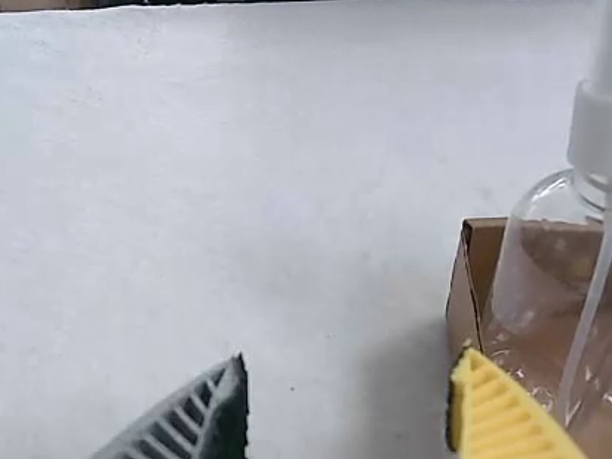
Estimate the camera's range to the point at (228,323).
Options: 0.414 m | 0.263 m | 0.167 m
0.263 m
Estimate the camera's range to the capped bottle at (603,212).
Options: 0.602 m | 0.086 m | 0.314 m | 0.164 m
0.164 m
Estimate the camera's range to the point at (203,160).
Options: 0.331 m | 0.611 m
0.331 m
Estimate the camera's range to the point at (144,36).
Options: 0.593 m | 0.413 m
0.413 m
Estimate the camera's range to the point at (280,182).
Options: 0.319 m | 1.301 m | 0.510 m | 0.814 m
0.319 m
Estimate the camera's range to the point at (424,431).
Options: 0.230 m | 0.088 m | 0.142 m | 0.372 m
0.230 m
